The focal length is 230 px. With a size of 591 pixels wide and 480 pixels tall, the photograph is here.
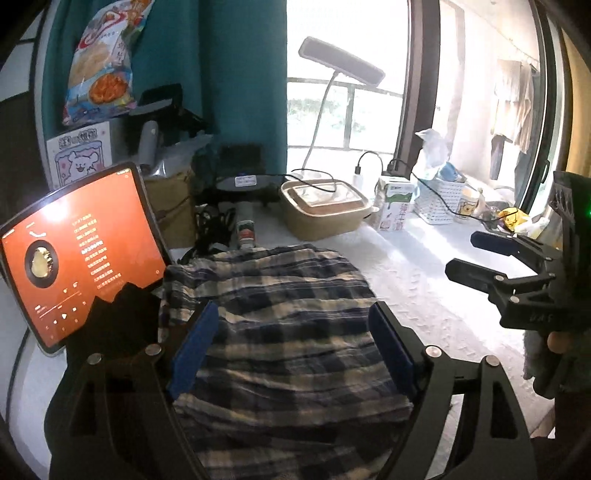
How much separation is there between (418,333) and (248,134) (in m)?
0.41

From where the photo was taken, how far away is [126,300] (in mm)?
205

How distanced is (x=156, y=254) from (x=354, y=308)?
0.828ft

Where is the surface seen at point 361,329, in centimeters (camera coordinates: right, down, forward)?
(6.8, 8.8, 21.2)

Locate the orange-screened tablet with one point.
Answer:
(74, 255)

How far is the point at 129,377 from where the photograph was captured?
2.02 inches

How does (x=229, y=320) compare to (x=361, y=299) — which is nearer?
(x=229, y=320)

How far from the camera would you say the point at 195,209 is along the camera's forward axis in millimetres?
338

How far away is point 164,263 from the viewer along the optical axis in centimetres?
26.7

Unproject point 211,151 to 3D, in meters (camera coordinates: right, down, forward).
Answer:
(-0.149, -0.167, 0.365)

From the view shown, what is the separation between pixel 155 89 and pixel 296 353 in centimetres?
50.7

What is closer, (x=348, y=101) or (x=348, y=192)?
(x=348, y=192)

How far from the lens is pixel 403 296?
0.30 metres

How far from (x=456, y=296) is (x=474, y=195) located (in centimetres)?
34.1

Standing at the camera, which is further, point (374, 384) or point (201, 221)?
point (201, 221)

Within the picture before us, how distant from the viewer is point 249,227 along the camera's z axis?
0.32m

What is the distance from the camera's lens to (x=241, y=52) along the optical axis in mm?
255

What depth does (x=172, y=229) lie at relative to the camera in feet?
1.02
